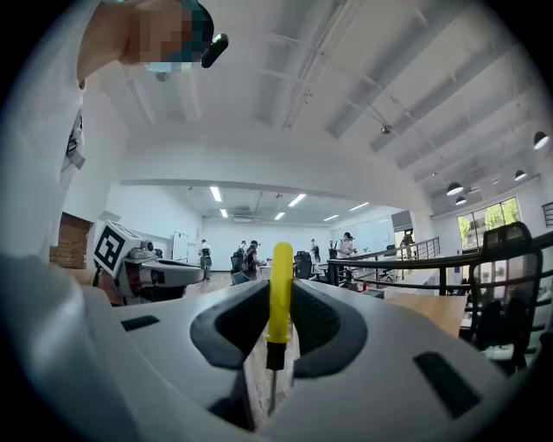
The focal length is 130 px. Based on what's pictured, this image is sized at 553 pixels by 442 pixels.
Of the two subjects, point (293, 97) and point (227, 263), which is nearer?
point (293, 97)

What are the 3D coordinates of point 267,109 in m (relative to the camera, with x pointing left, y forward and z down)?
(0.224, 1.900, -1.879)

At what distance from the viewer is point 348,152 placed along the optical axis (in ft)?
8.788

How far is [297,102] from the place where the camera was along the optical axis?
165.9 cm

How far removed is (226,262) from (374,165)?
6.203m

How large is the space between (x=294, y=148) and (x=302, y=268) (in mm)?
2161

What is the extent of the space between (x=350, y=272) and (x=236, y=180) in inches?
72.88

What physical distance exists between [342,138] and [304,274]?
3.151 metres

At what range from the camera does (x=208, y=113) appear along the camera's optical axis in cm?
178.7

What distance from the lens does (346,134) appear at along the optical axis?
2606 millimetres

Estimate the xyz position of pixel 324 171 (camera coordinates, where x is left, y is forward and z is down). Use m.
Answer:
(-0.825, 2.282, -0.833)

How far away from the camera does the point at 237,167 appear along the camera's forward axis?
181.0cm

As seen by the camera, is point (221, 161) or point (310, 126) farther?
point (310, 126)

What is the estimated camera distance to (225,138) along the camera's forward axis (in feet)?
6.102

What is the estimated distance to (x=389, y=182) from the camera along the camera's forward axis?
118.81 inches

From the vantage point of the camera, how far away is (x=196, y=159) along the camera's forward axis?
165.8 cm

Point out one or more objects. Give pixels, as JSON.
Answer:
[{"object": "screwdriver", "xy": [278, 298]}]

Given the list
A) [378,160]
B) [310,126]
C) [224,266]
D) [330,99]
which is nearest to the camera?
[330,99]
